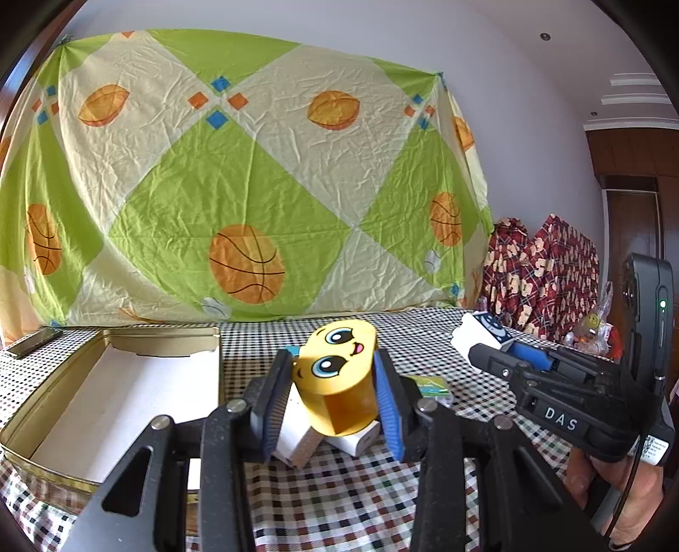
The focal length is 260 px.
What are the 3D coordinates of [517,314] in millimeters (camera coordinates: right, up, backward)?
(646, -83, -734)

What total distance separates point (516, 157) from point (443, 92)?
17.37 inches

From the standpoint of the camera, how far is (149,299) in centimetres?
44.2

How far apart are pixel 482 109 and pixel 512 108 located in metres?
0.301

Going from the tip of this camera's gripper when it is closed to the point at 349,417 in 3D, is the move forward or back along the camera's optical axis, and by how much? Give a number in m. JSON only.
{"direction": "back", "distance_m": 0.022}

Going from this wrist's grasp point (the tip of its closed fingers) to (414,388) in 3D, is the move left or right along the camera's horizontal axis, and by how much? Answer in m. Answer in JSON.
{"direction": "right", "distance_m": 0.031}

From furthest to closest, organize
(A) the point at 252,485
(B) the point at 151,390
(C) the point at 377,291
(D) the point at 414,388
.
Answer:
(C) the point at 377,291
(B) the point at 151,390
(A) the point at 252,485
(D) the point at 414,388

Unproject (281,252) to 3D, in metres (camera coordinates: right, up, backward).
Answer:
(-0.101, 0.078, -0.515)

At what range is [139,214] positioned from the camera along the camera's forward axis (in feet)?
1.259

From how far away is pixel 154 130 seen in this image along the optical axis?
0.358 meters

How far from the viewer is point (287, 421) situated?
0.182 meters

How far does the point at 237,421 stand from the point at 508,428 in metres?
0.085

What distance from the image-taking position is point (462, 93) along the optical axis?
64.5cm

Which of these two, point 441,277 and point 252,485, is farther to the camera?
point 441,277

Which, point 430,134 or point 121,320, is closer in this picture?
point 121,320

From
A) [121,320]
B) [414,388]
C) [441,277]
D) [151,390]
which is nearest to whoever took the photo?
[414,388]

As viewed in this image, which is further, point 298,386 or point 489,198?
point 489,198

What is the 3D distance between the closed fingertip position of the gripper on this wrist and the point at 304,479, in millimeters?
110

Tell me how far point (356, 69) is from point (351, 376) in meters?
0.754

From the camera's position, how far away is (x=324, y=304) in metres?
0.576

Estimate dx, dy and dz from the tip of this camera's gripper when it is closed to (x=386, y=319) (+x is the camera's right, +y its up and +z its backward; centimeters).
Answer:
(12.6, -3.1, -46.0)

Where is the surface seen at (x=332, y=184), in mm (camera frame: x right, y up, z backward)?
(0, 231, -536)

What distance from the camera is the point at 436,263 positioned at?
2.235 ft

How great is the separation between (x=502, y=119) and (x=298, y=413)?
121.8 centimetres

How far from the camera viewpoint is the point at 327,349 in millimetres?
128

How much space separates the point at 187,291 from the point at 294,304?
0.746 feet

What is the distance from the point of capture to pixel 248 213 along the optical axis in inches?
18.73
